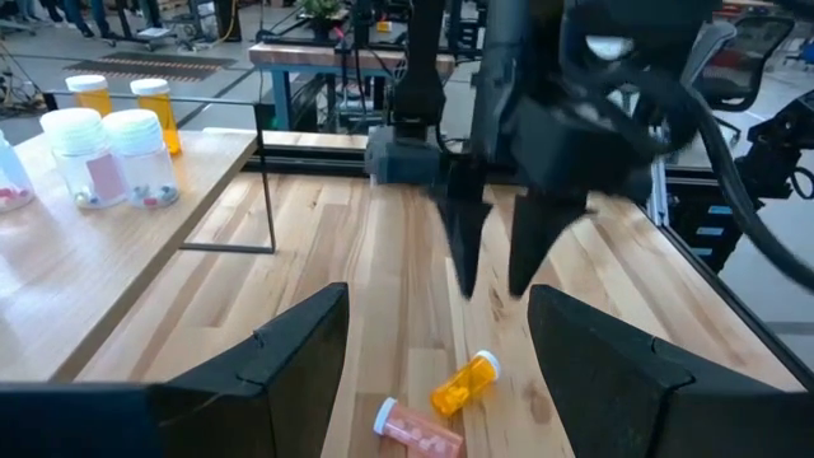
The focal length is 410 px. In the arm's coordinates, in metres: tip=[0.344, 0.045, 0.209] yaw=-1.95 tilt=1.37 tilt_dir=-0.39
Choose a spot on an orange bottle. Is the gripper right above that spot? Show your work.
Orange bottle: at (464, 381)
Spot straight below the gripper: below the picture
Offset right in the picture ≈ 0.045 m
Offset up in the picture ≈ 0.145 m
Picture right, in the arm's axes = (cos(yaw), sin(yaw)) = (cos(-1.95), sin(-1.95)) = (-0.370, -0.929)
Picture up, in the arm's axes = (-sin(yaw), cos(yaw)) = (0.929, -0.370)
Move = offset right · picture right + offset up · picture up = 0.045 · (-0.370, -0.929) + 0.145 · (0.929, -0.370) = (0.118, -0.095) m
Goal = tip + move = (0.344, 0.045) + (0.118, -0.095) = (0.462, -0.050) m
Distance to move = √(0.118² + (-0.095)²) = 0.151 m
Lined up (within 0.02 m)? 0.151 ≥ 0.02, so no
